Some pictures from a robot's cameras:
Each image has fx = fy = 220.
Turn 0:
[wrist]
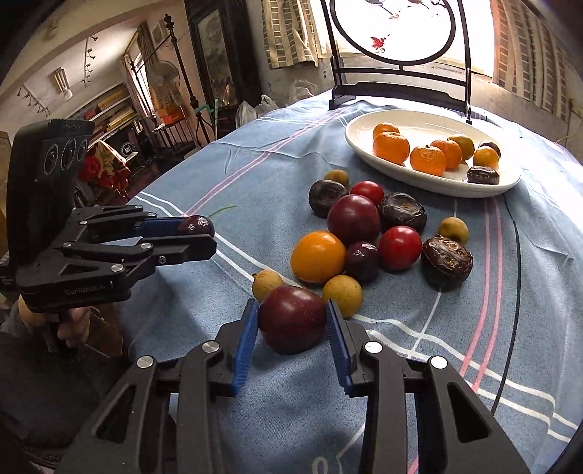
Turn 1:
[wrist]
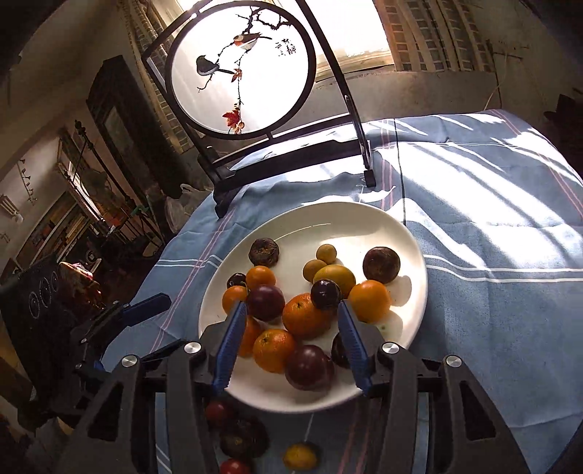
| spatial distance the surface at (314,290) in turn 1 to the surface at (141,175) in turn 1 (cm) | 182 |
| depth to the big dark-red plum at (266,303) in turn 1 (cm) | 22 |
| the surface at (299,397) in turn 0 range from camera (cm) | 10 |
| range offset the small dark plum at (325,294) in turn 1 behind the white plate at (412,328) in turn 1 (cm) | 4 |
